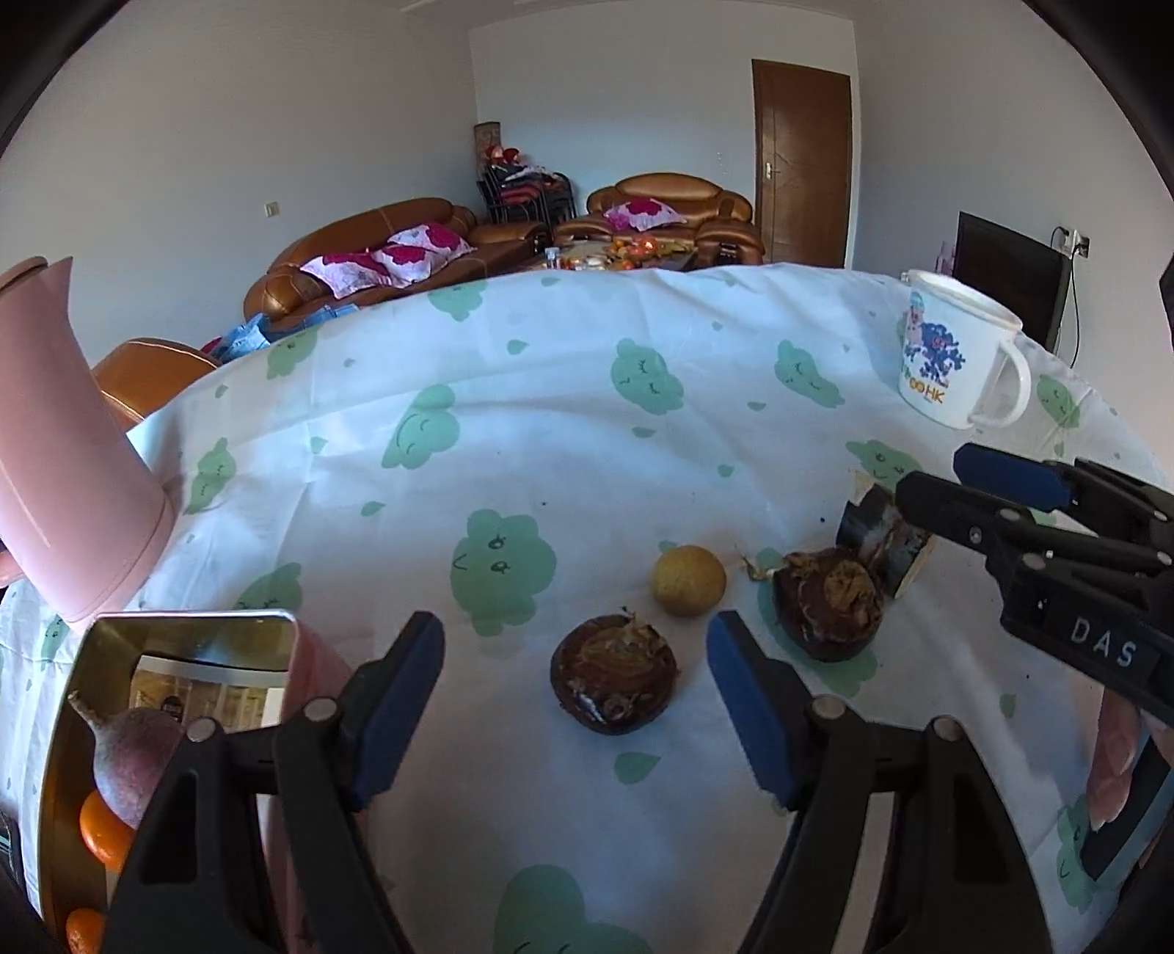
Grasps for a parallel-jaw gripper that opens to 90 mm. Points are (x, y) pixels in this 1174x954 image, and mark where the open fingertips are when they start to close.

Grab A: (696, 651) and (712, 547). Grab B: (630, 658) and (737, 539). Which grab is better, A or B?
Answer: A

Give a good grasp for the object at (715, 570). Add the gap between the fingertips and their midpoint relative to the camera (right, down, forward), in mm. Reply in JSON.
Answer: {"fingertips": [[649, 545], [729, 640]], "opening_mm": 52, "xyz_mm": [42, 33, 161]}

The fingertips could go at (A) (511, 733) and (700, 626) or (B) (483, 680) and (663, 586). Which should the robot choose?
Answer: A

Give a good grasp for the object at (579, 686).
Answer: [[518, 681], [707, 679]]

